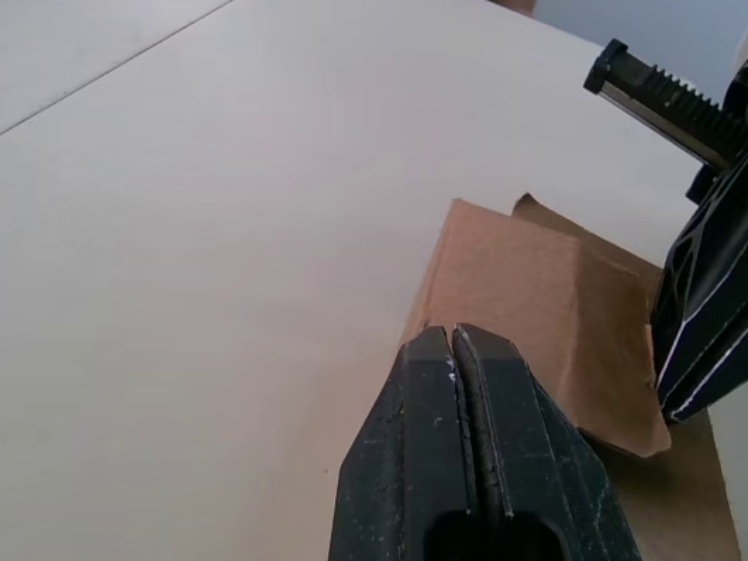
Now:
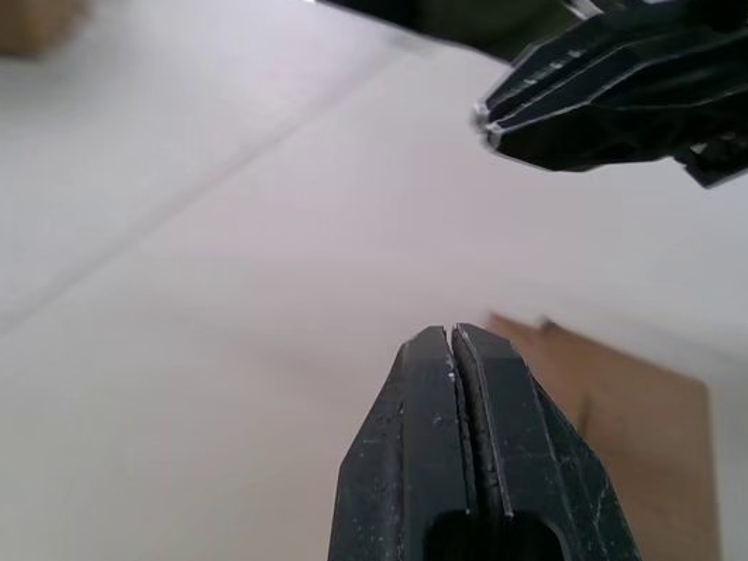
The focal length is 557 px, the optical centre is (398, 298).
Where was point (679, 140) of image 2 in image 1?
moved
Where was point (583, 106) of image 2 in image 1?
moved
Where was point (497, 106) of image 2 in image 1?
moved
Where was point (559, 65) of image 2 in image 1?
moved
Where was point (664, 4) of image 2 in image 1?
moved
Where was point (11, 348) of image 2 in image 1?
out of view
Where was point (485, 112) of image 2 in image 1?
moved
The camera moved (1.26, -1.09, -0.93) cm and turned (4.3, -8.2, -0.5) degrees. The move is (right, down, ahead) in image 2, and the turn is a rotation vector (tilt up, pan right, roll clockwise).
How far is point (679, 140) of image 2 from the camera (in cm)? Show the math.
Same point in image 1: it moved, so can't triangulate
Depth ~ 12.9 cm
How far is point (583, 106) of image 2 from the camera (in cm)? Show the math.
Same point in image 1: it moved, so can't triangulate
Depth ~ 11.3 cm
